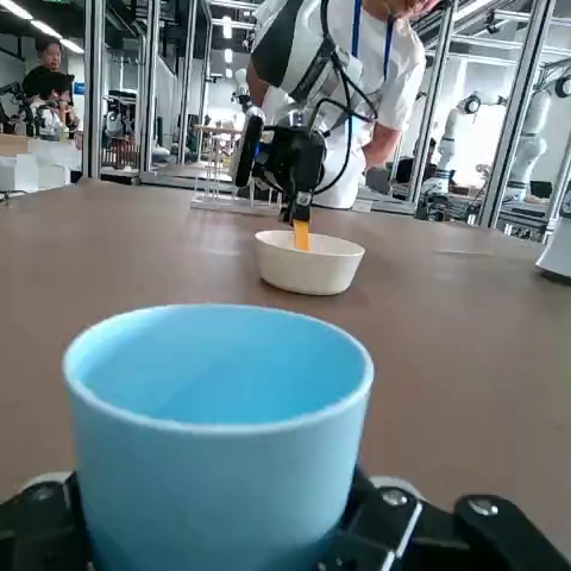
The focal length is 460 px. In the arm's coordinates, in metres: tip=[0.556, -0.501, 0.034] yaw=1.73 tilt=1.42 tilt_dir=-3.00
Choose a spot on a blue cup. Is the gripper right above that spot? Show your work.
Blue cup: pixel (219, 415)
Spot straight below the gripper: (218, 533)
Error right in the picture: about -0.003 m
Error up in the picture: about -0.013 m (as if seen from straight overhead; perspective puts the point's pixel above the landing spot)
Picture right, in the arm's axes = (cos(yaw), sin(yaw)) = (cos(1.73), sin(1.73)) = (-0.159, 0.987)
Picture up, in the arm's axes = (-sin(yaw), cos(yaw)) = (-0.987, -0.159)
Move = error right * picture right + error up * picture up = -0.003 * (-0.159, 0.987) + (-0.013) * (-0.987, -0.159) = (0.013, -0.001) m
Target = tip + move = (0.556, -0.501) + (0.013, -0.001) = (0.569, -0.502) m
Distance to move = sqrt(0.013^2 + (-0.001)^2) = 0.013 m
Lined up (within 0.02 m)? 0.013 < 0.02, so yes
